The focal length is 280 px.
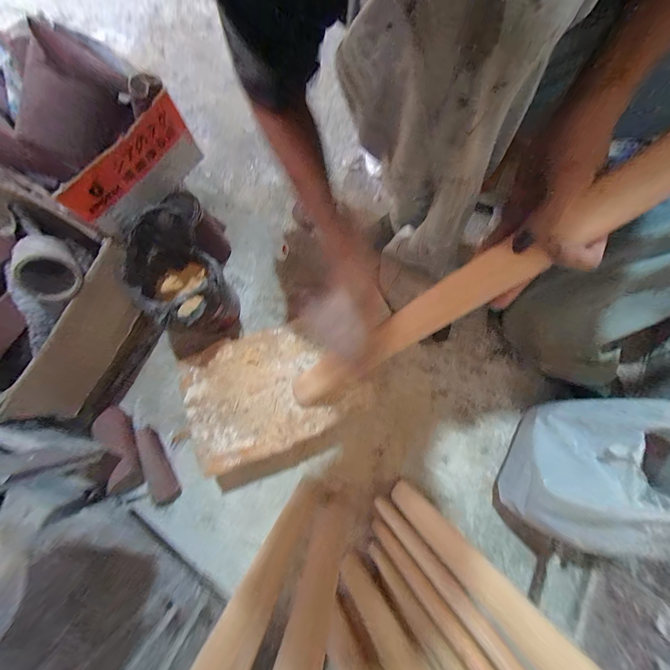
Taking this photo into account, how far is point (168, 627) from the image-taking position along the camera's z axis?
32.0 cm

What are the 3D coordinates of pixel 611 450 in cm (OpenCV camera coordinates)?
(33.4, 13.9, 34.4)

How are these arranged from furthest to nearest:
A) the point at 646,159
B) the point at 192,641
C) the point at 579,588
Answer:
the point at 579,588, the point at 192,641, the point at 646,159

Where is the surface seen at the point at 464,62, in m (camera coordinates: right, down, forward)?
(0.061, -0.128, 0.134)

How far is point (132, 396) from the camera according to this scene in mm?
519

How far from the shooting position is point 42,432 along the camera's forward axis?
401 mm

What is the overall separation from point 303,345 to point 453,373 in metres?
0.278

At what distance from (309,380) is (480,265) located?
0.245m

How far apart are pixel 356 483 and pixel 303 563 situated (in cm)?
18.1

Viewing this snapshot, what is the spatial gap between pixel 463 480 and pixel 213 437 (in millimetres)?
406

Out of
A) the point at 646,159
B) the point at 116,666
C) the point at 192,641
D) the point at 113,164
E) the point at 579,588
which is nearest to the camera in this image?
the point at 646,159

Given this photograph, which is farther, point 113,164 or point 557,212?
point 113,164

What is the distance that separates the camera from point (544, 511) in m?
0.373

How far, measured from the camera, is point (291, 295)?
555 millimetres

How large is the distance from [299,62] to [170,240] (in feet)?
0.968

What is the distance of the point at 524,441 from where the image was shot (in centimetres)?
43.1

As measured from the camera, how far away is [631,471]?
0.321 metres

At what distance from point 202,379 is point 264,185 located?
432 mm

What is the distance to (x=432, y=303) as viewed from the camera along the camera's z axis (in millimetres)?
288

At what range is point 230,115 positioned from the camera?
0.656 m

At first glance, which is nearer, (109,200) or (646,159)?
(646,159)

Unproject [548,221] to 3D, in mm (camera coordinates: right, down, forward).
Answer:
(165, -88, 221)

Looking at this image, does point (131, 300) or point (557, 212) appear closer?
point (557, 212)
